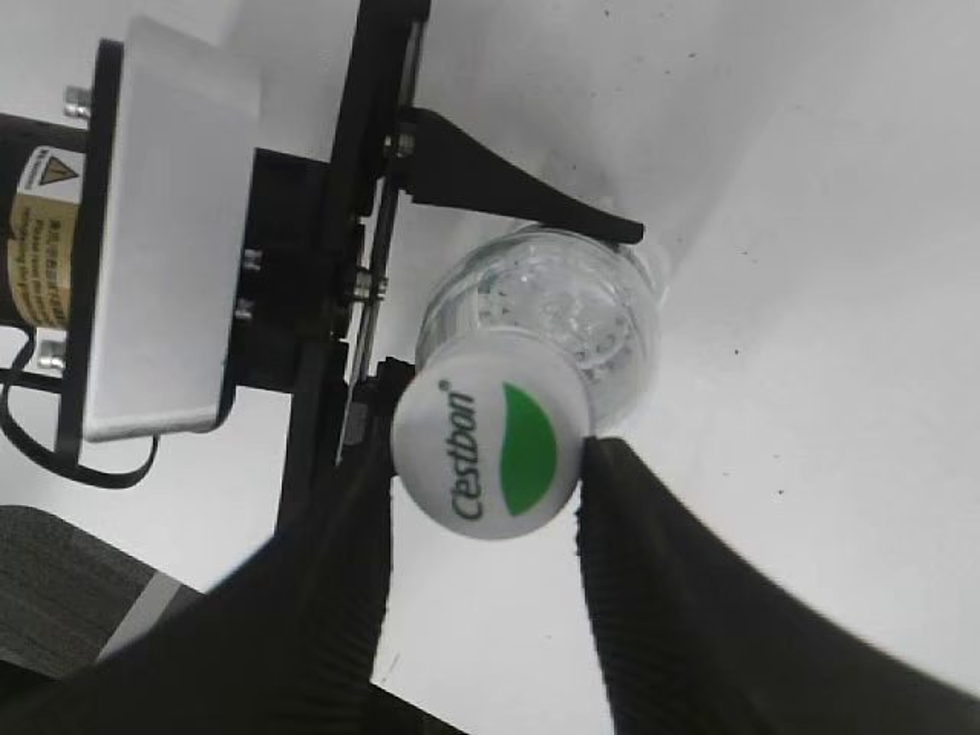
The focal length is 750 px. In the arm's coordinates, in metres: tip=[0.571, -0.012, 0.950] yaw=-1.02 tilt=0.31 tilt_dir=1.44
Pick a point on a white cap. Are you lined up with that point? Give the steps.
White cap: pixel (490, 441)
Going straight down, the gripper lands at: (486, 497)
Offset right in the image ≈ 0.001 m
Offset up in the image ≈ 0.012 m
Image right, in the arm's axes = (cos(yaw), sin(yaw)) = (cos(-1.02), sin(-1.02)) = (0.523, -0.852)
Image up, in the arm's axes = (-sin(yaw), cos(yaw)) = (0.852, 0.523)
Move = offset right · image right + offset up · image up = 0.001 · (0.523, -0.852) + 0.012 · (0.852, 0.523) = (0.011, 0.005) m
Goal = tip + move = (0.571, -0.012) + (0.011, 0.005) = (0.582, -0.007) m
Distance to move = √(0.011² + 0.005²) = 0.012 m
Lined up (within 0.02 m)? 0.012 < 0.02, so yes
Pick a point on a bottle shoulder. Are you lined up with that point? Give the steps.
Bottle shoulder: pixel (574, 314)
Going straight down, the gripper lands at: (486, 497)
Offset right in the image ≈ 0.007 m
Offset up in the image ≈ 0.018 m
Image right, in the arm's axes = (cos(yaw), sin(yaw)) = (cos(-1.02), sin(-1.02)) = (0.523, -0.852)
Image up, in the arm's axes = (-sin(yaw), cos(yaw)) = (0.852, 0.523)
Move = offset right · image right + offset up · image up = 0.007 · (0.523, -0.852) + 0.018 · (0.852, 0.523) = (0.019, 0.003) m
Goal = tip + move = (0.571, -0.012) + (0.019, 0.003) = (0.590, -0.009) m
Distance to move = √(0.019² + 0.003²) = 0.019 m
Lined up (within 0.02 m)? 0.019 < 0.02, so yes
